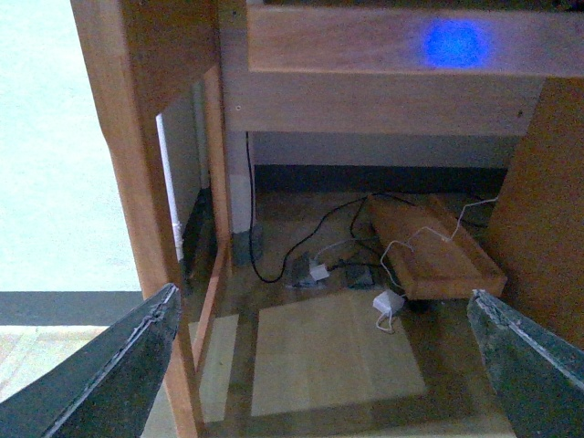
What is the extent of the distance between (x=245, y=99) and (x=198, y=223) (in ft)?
1.056

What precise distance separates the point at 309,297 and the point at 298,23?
0.878m

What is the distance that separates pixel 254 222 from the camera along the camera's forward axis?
3.437 ft

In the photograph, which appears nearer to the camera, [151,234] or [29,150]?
[151,234]

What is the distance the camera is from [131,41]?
0.976ft

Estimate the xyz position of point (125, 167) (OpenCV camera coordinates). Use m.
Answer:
(-0.154, -0.053, 0.337)

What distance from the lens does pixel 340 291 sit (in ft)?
3.578

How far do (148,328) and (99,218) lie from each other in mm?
696

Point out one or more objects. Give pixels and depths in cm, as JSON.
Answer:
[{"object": "wooden tray", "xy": [437, 256], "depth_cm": 102.3}]

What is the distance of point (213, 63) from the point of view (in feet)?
2.060

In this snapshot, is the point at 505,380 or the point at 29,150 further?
the point at 29,150

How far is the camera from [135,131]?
318mm

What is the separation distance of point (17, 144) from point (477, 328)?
2.442ft

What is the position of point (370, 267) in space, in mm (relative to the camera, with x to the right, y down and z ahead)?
(254, 140, 1168)

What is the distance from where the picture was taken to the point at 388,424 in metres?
0.715

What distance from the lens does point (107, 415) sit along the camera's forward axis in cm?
7.0

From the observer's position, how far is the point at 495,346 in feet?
0.294

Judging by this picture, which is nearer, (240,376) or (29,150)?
(29,150)
